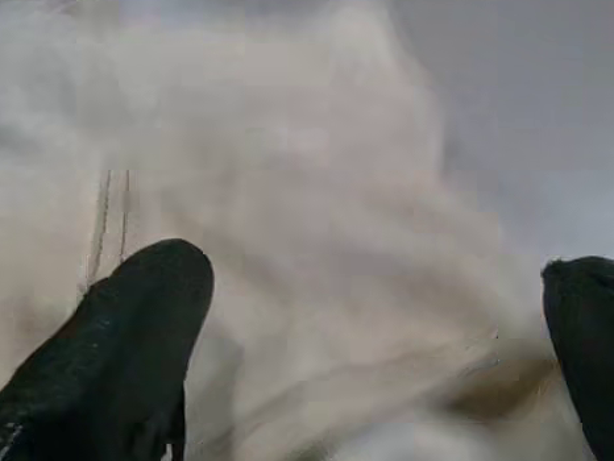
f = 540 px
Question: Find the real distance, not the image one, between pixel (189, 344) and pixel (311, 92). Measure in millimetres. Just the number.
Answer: 167

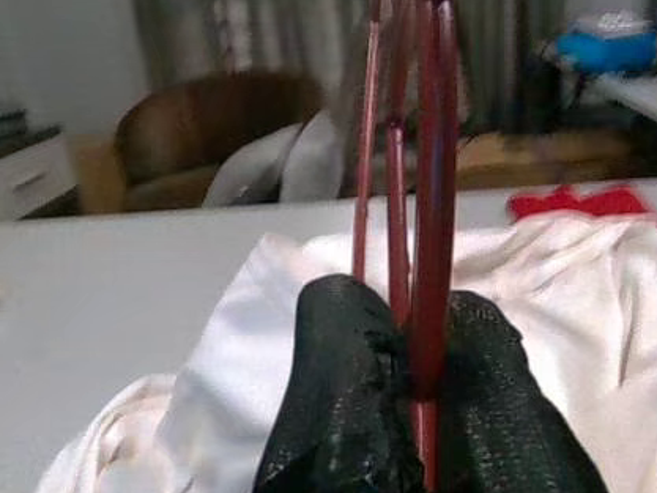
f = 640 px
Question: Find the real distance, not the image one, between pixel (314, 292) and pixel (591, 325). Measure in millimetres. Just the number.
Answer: 212

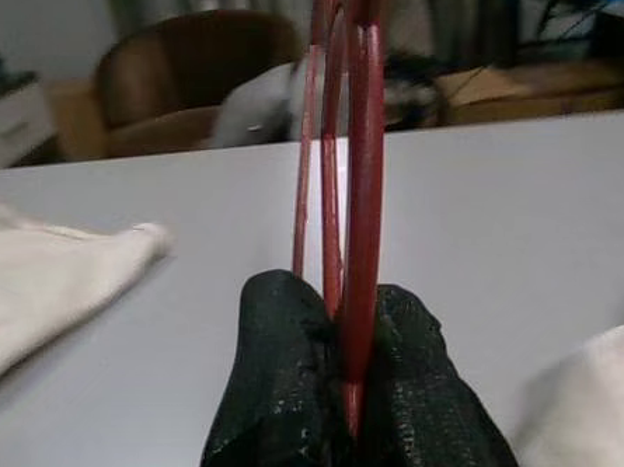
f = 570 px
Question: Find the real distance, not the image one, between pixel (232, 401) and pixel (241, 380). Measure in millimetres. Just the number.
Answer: 3

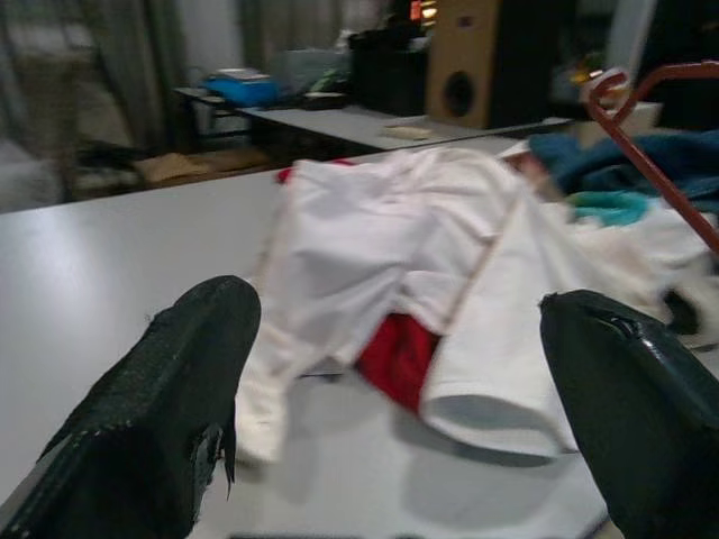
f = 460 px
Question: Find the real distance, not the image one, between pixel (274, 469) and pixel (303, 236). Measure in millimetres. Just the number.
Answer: 140

